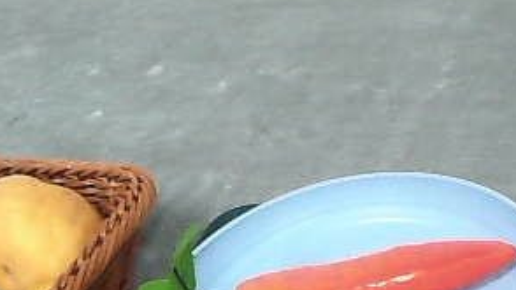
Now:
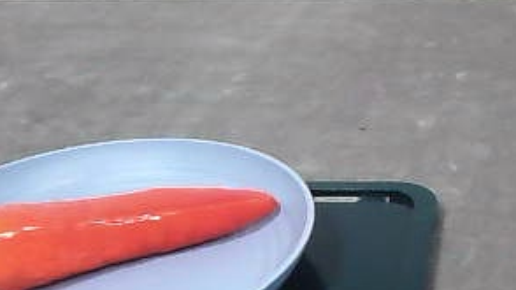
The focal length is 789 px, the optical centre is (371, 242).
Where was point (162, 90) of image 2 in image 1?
[373, 87]
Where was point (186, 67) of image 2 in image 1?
[393, 54]
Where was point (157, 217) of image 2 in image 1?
[405, 277]
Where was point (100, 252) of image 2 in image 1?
out of view
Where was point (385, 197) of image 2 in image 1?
out of view
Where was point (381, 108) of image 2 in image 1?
out of view
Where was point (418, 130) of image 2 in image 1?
out of view
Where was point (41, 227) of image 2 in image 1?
out of view
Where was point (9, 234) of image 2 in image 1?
out of view
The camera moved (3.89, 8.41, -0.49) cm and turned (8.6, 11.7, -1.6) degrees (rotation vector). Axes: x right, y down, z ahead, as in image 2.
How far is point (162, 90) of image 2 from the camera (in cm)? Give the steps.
Match in image 1: (373, 87)
Lens distortion: small
Without the rotation = (373, 87) rotated by (-8.6, -11.7, 1.6) degrees = (214, 204)
Parallax in y = 204 - 90 = 114 px
Pixels from centre = 204 - 242 = -38 px
Depth = (focal length · move down - pixels from centre · move ahead) / parallax = (789 · 8.41 - (-38) · (-0.49)) / 114 = (6635.49 - 18.62) / 114 = 6616.87 / 114 = 58.0 cm
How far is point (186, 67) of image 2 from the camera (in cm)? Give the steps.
Match in image 1: (393, 54)
Lens distortion: small
Without the rotation = (393, 54) rotated by (-8.6, -11.7, 1.6) degrees = (235, 173)
Parallax in y = 173 - 67 = 106 px
Pixels from centre = 173 - 242 = -69 px
Depth = (focal length · move down - pixels from centre · move ahead) / parallax = (789 · 8.41 - (-69) · (-0.49)) / 106 = (6635.49 - 33.81) / 106 = 6601.68 / 106 = 62.3 cm
